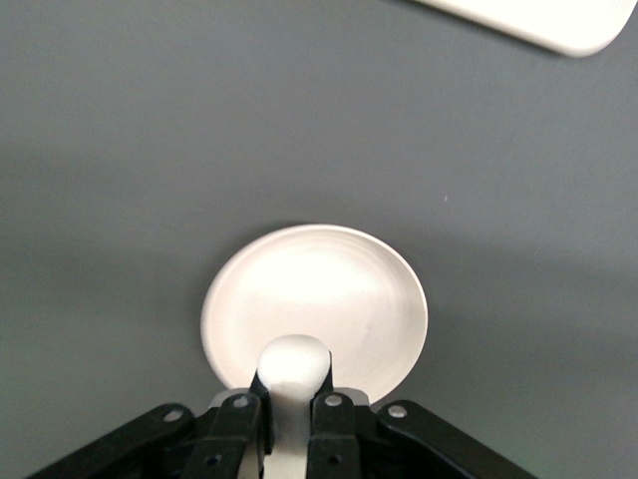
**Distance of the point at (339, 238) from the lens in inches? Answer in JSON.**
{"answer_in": 13.3}

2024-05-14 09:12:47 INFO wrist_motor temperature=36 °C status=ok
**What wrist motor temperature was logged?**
The logged wrist motor temperature was 36 °C.

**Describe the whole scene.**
A smooth grey surface fills most of the view, with a round white dish near the middle. A black gripper at the bottom holds a white object with a rounded end in front of the dish. Part of another white item with a rounded corner shows at the top right.

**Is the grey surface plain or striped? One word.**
Plain

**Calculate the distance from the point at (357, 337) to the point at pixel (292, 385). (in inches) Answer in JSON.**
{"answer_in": 10.2}

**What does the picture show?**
A black gripper holds a white, round-ended object over a round white dish on a grey surface.

